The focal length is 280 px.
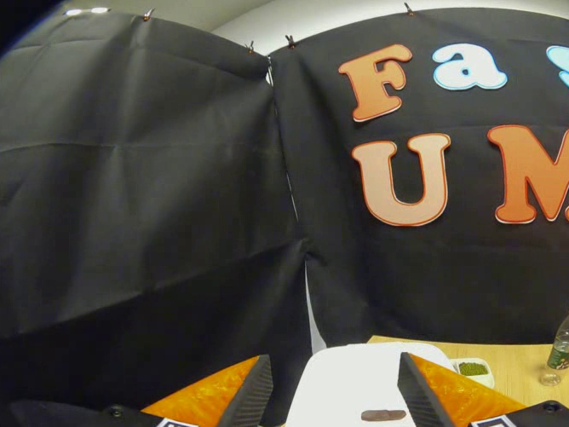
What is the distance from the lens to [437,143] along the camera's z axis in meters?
0.684

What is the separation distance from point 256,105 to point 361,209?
627mm

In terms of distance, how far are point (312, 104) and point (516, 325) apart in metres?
1.167

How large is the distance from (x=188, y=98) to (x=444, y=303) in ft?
3.569

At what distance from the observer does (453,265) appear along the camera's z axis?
0.676 metres

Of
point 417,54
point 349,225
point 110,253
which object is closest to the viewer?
point 110,253

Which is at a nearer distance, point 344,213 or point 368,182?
point 368,182

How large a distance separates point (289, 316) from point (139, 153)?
0.837 metres

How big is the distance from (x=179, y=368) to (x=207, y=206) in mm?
515

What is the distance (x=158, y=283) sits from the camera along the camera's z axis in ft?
1.921

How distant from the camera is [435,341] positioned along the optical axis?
71.9 centimetres

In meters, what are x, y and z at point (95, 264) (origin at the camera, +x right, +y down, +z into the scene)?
(-0.404, 0.101, 0.466)

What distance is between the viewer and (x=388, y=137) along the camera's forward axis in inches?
31.69

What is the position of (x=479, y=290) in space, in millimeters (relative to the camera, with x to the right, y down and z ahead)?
(565, 240, 612)

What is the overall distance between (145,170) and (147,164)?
0.017 m

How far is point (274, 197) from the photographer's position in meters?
1.015

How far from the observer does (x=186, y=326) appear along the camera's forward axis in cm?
63.7

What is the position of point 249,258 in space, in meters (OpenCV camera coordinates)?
(-0.117, 0.162, 0.864)

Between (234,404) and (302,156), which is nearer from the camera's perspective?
(234,404)

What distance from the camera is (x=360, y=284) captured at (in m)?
1.007

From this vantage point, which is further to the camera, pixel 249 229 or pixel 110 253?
pixel 249 229

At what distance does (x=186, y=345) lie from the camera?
2.049ft

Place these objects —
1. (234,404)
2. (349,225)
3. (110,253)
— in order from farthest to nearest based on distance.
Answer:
(349,225) → (110,253) → (234,404)
